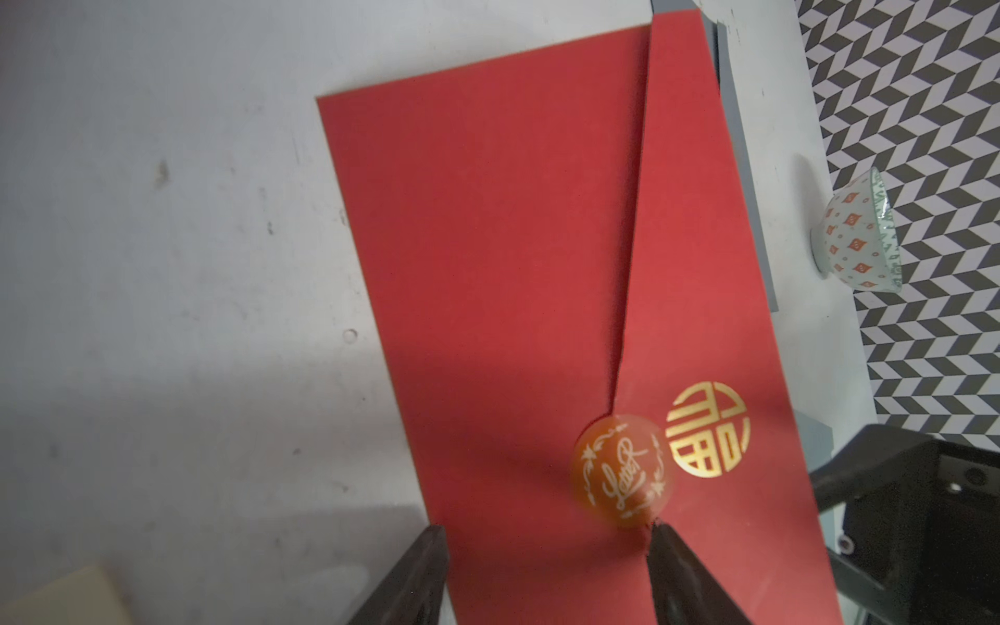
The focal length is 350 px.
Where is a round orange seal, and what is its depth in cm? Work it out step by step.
Position in the image: (623, 480)
Edges: (572, 475), (671, 466)
Size in the image = sqrt((671 - 572)**2 + (475 - 466)**2) = 99 px
Real size ~ 2.9 cm
Depth = focal length * real size / size in the image = 350 * 2.9 / 99 = 10.3 cm
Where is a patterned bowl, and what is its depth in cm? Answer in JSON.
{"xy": [855, 246], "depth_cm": 32.8}
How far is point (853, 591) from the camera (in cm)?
12.0
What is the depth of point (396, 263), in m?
0.10
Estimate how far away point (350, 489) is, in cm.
9.1
